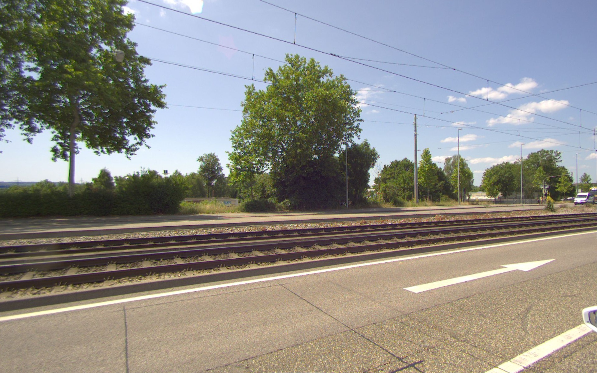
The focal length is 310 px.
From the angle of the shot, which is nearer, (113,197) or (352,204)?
(113,197)

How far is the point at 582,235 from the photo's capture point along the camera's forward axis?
1047 centimetres

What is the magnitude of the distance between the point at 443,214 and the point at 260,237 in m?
14.1

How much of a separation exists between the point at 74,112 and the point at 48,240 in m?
15.8

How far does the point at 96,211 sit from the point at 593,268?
2464 cm

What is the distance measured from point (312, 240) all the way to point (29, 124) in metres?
23.1

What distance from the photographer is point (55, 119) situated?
2162 cm

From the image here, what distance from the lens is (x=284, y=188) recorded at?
106 ft

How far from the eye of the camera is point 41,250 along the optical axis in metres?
7.35

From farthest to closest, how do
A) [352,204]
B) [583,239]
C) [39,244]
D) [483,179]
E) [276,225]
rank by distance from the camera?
[483,179] > [352,204] > [276,225] > [583,239] > [39,244]

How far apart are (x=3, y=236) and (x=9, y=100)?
15.5 m

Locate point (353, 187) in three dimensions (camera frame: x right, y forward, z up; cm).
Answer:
(604, 3538, 11)

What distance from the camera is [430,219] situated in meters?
17.0

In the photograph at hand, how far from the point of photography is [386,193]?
38.6 m

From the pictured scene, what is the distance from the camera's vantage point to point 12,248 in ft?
26.8

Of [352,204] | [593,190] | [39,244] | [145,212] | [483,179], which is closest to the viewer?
[39,244]

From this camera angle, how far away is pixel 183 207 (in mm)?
24649

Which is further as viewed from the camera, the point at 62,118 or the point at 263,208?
the point at 263,208

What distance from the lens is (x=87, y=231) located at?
403 inches

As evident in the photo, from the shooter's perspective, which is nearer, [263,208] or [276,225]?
[276,225]

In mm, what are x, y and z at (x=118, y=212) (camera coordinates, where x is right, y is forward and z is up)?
(-12961, 21728, -1603)

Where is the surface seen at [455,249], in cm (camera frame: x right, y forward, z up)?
(385, 764, -145)

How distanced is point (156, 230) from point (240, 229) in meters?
3.07
